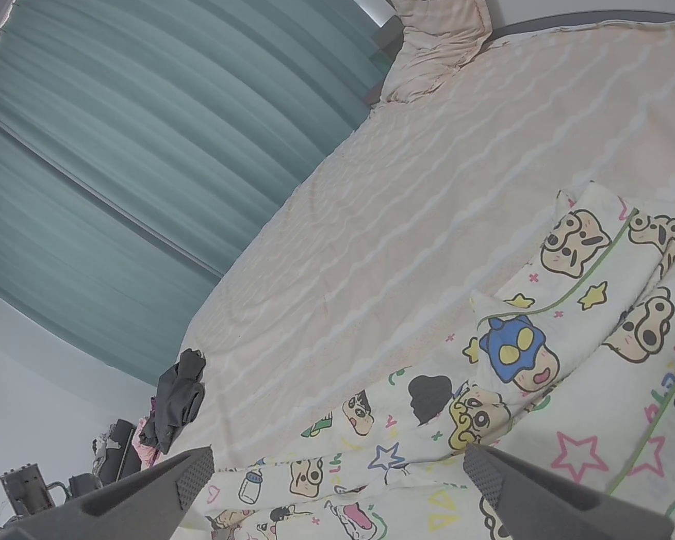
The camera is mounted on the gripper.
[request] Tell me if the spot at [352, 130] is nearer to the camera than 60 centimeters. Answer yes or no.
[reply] no
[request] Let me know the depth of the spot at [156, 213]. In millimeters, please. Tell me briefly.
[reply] The spot at [156, 213] is at a depth of 1445 millimeters.
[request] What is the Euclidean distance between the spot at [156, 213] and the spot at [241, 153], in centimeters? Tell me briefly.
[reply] Measured in 3D, the distance from the spot at [156, 213] to the spot at [241, 153] is 63.9 centimeters.
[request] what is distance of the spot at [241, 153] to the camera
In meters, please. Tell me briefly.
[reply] Looking through the camera, the spot at [241, 153] is about 1.383 meters away.
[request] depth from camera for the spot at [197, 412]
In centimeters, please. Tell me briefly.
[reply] Along the camera's viewing axis, the spot at [197, 412] is 55.4 centimeters out.
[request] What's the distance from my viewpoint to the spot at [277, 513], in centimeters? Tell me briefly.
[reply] Relative to the camera, the spot at [277, 513] sits at a depth of 18.1 centimeters.
